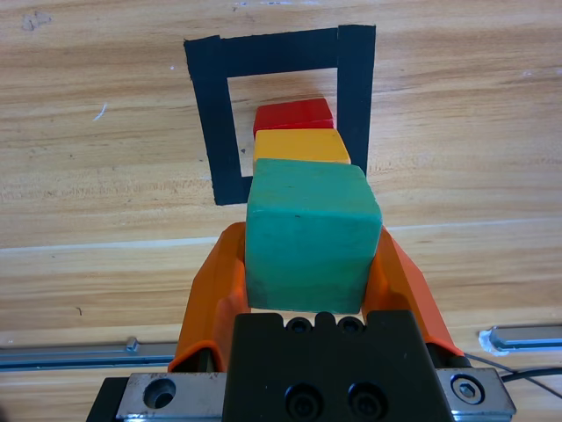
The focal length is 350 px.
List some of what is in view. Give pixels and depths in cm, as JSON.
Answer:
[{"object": "yellow cube", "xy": [299, 147], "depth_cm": 14.7}]

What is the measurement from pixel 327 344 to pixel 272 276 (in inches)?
1.72

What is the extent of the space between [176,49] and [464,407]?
0.648 ft

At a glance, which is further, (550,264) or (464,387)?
(550,264)

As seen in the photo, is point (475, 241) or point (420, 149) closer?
point (420, 149)

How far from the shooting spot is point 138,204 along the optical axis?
239 mm

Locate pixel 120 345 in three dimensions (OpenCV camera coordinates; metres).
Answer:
(-0.147, 0.122, 0.315)

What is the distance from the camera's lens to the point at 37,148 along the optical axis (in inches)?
8.56

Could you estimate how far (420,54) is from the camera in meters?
0.187

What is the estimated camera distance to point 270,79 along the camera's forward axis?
0.195m

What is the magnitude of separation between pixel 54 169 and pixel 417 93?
9.15 inches

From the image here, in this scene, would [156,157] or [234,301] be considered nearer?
[234,301]

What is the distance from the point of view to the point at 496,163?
220 millimetres

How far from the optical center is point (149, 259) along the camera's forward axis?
265 mm

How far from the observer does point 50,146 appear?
217 millimetres

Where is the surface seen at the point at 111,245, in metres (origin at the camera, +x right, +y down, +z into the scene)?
(-0.126, 0.024, 0.258)

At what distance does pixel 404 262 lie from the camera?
0.105 m

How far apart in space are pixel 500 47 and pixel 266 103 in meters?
0.131
